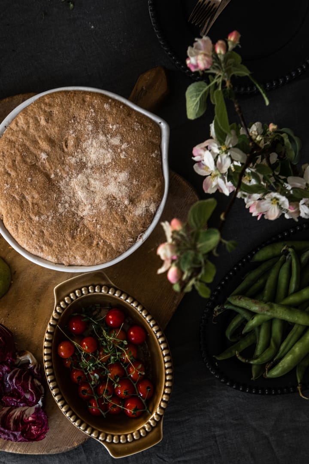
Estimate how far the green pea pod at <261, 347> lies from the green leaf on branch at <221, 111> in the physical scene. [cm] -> approx. 37.9 centimetres
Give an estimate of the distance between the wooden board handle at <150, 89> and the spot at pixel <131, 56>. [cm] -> approx. 6.3 centimetres
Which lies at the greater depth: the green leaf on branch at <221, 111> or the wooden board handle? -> the wooden board handle
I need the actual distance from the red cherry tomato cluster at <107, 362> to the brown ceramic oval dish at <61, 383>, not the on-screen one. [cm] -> approx. 6.9 centimetres
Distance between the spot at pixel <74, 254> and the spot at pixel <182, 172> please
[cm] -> approx. 20.2 centimetres
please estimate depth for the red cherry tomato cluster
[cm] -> approx. 90.9 centimetres
